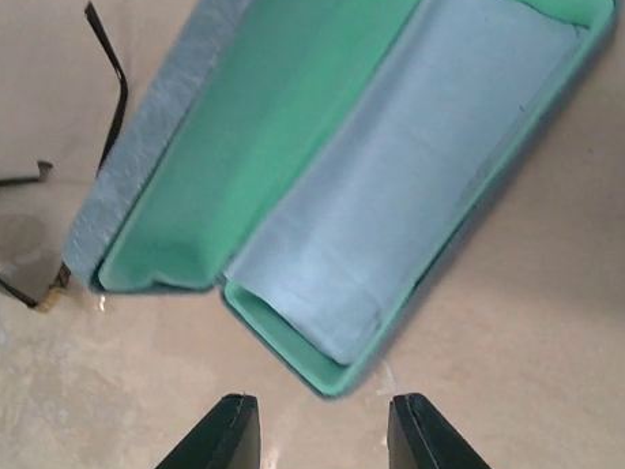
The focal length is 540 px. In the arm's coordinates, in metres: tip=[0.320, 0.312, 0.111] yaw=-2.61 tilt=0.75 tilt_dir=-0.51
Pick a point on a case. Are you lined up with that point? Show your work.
Case: pixel (358, 79)
Spot straight below the gripper: (448, 382)
Gap right in the image ~ -0.025 m
Gap up in the image ~ 0.109 m
Image right, in the arm's axes = (cos(yaw), sin(yaw)) = (cos(-2.61), sin(-2.61)) = (-0.862, -0.507)
Image up, in the arm's axes = (-sin(yaw), cos(yaw)) = (0.507, -0.862)
Move = gap right * image right + gap up * image up = -0.025 * (-0.862, -0.507) + 0.109 * (0.507, -0.862) = (0.077, -0.081) m
Target = tip + move = (0.320, 0.312) + (0.077, -0.081) = (0.397, 0.231) m
Length of the move = sqrt(0.077**2 + (-0.081)**2) = 0.112 m
Lined up (within 0.02 m)? 0.112 >= 0.02, so no
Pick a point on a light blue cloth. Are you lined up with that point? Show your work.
Light blue cloth: pixel (346, 243)
Spot straight below the gripper: (448, 382)
Gap right in the image ~ -0.036 m
Gap up in the image ~ 0.050 m
Image right, in the arm's axes = (cos(yaw), sin(yaw)) = (cos(-2.61), sin(-2.61)) = (-0.862, -0.507)
Image up, in the arm's axes = (-sin(yaw), cos(yaw)) = (0.507, -0.862)
Move = gap right * image right + gap up * image up = -0.036 * (-0.862, -0.507) + 0.050 * (0.507, -0.862) = (0.056, -0.025) m
Target = tip + move = (0.320, 0.312) + (0.056, -0.025) = (0.376, 0.287) m
Length of the move = sqrt(0.056**2 + (-0.025)**2) = 0.061 m
Lined up (within 0.02 m)? 0.061 >= 0.02, so no
